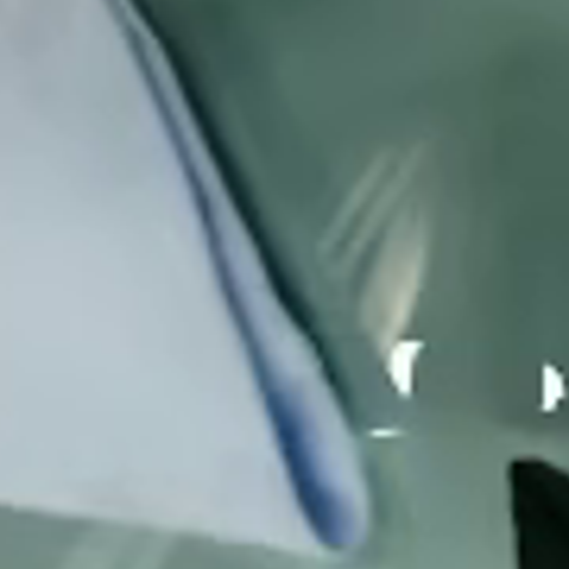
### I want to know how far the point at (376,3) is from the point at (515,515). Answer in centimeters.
7.7

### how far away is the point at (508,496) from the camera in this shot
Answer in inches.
7.7

